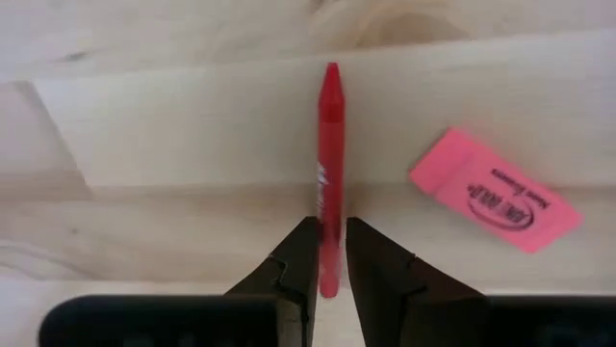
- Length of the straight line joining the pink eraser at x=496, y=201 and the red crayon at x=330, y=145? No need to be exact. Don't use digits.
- five centimetres
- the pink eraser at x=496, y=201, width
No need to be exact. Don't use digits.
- two centimetres
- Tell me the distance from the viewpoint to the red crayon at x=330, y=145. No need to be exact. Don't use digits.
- nine centimetres
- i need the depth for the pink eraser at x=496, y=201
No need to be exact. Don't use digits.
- nine centimetres
